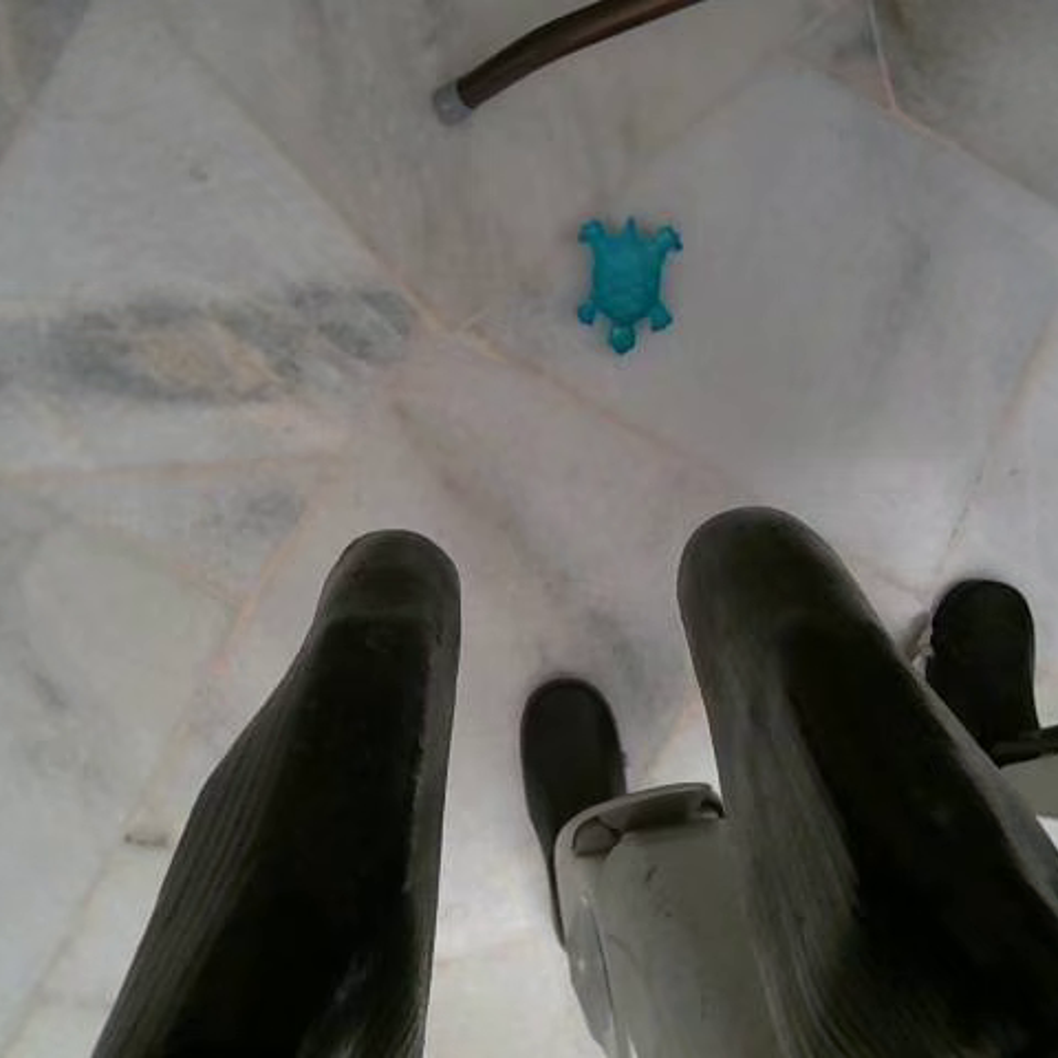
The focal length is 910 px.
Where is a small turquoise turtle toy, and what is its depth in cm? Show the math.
Location: (627, 276)
Edges: (629, 219), (629, 349)
Size in the image = 349 − 219 = 130 px
Physical size ≈ 8.9 cm
Distance = focal length × physical size / size in the image = 910 × 8.9 / 130 = 62.3 cm
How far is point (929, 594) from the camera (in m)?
0.63
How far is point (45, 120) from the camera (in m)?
0.64
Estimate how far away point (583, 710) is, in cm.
62.1
